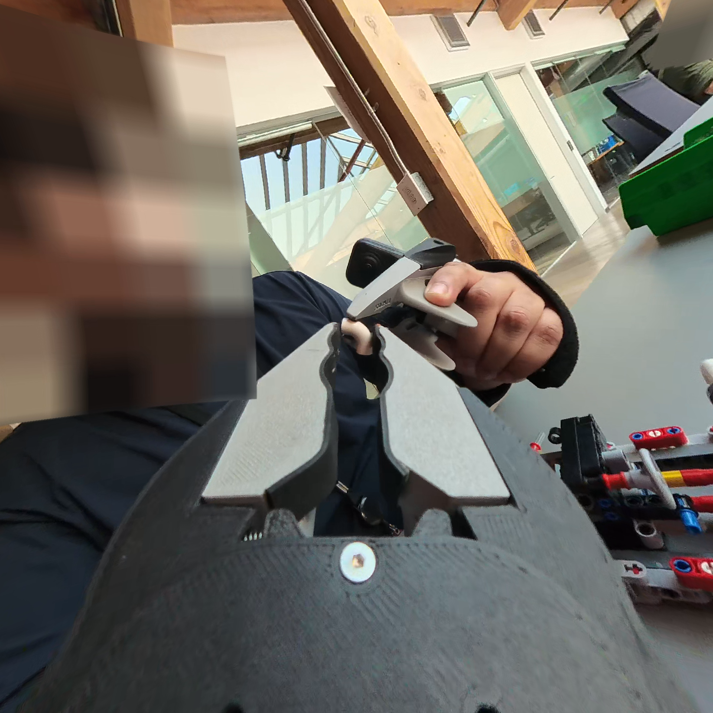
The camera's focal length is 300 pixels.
**What's the difference between how far the surface at (712,295) is and how far the surface at (311,580) is from the camera?
(A) 23.0 centimetres (B) 11.9 centimetres**
A

**What's the difference between how far the surface at (361,156) is and how far the surface at (697,135) is from the camera?
(A) 454.3 centimetres (B) 682.5 centimetres (C) 201.2 centimetres (D) 302.3 centimetres**
D

**What's the difference between how far the surface at (589,344) is and how far the surface at (112,621) is from the camera?
(A) 28.5 centimetres (B) 19.4 centimetres**
A

**Distance of the surface at (589,344) relative to the surface at (159,502)?
(A) 40.5 centimetres (B) 81.8 centimetres (C) 165.1 centimetres**
A

**I want to know how far the surface at (697,135) is from the surface at (112,621).
(A) 41.3 centimetres (B) 86.5 centimetres (C) 181.2 centimetres**
B

**Distance from camera to the surface at (159,502): does it exceed 4 centimetres?
(A) Yes (B) No**
A

